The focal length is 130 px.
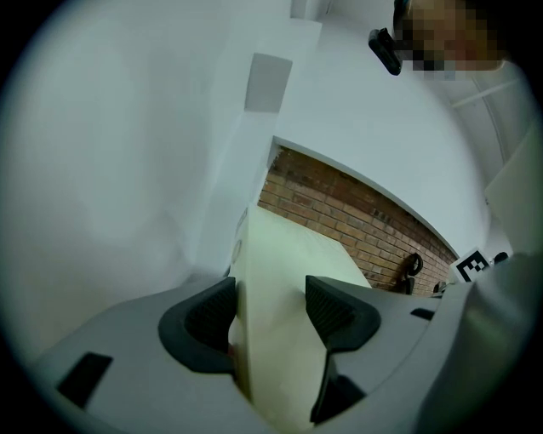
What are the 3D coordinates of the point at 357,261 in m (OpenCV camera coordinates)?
(0.604, 0.315, 0.779)

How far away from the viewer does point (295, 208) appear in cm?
73.8

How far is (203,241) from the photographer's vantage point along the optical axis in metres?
0.558

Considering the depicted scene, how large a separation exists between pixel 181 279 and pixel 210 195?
1.367ft

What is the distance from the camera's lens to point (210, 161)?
0.433 meters

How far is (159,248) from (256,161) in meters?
0.478

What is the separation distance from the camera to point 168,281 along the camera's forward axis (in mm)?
399

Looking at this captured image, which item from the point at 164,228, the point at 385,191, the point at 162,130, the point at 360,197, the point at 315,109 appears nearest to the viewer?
the point at 162,130

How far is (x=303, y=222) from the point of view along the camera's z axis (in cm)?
74.8

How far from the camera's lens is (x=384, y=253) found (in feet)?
2.534

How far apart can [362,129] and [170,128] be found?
31.60 inches

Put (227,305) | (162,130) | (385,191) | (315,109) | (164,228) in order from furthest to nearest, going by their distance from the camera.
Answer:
(385,191), (315,109), (164,228), (162,130), (227,305)

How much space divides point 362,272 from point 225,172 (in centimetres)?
109.4

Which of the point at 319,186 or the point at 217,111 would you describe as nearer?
the point at 217,111

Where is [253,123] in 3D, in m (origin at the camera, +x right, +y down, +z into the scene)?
(-0.079, -0.405, 0.483)

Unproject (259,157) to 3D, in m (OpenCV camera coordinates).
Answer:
(-0.051, -0.250, 0.504)

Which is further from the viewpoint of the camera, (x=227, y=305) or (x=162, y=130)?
(x=162, y=130)

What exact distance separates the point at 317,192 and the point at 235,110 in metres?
0.592

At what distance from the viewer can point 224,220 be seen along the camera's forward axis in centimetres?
54.4

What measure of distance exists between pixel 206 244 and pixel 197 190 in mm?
267

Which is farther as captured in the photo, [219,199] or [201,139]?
[219,199]

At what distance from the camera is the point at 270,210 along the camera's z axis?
2.427 ft

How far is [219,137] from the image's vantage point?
413 millimetres
